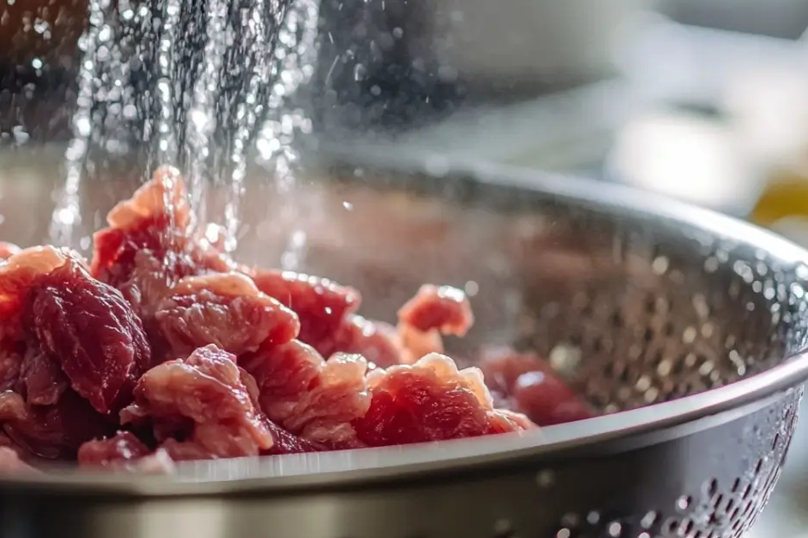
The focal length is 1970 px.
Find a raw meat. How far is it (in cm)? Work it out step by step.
Pixel: (432, 405)
Opposite edges: (368, 405), (523, 416)
Size in pixels = √((523 - 368)² + (416 - 405)²) = 155 px
Actual size ≈ 4.2 cm
Depth = focal length · actual size / size in pixels = 1970 · 4.2 / 155 = 53.4 cm
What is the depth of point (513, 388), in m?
0.606
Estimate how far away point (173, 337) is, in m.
0.543
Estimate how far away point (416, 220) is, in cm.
64.2
